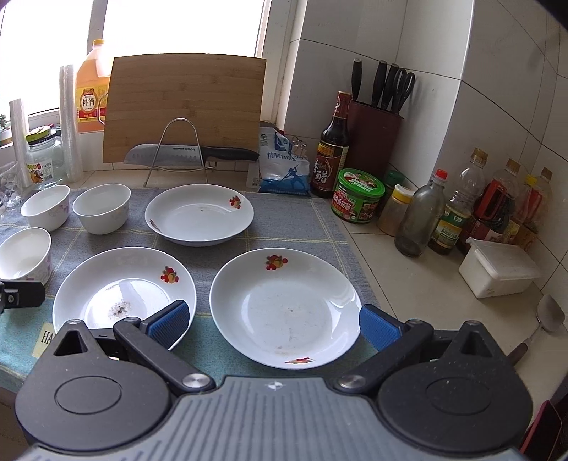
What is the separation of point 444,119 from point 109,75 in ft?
2.391

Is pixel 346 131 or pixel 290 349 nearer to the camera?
pixel 290 349

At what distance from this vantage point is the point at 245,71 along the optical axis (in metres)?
0.479

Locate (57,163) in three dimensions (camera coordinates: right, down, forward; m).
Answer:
(-0.517, -0.191, 0.452)

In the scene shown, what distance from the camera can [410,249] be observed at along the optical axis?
47.3 centimetres

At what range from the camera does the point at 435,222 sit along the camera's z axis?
0.427 meters

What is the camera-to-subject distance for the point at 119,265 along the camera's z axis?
0.323 m

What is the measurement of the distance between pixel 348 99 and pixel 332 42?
0.543 ft

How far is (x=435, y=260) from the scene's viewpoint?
491 millimetres

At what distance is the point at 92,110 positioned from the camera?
1.482ft

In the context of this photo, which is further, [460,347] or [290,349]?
[290,349]

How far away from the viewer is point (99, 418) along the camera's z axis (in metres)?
0.036

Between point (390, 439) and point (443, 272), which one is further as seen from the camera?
point (443, 272)

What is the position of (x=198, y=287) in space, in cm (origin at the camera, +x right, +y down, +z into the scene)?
(-10.3, 5.9, 34.7)

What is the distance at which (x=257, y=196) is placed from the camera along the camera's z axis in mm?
554

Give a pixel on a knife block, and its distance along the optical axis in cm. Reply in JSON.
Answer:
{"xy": [374, 138], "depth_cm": 53.6}

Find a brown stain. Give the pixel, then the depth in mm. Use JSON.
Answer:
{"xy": [120, 309], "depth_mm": 285}

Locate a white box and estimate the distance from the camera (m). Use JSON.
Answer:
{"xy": [497, 269], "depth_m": 0.377}

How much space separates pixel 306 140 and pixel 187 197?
0.330 meters

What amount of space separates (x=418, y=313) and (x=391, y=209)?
0.227 m
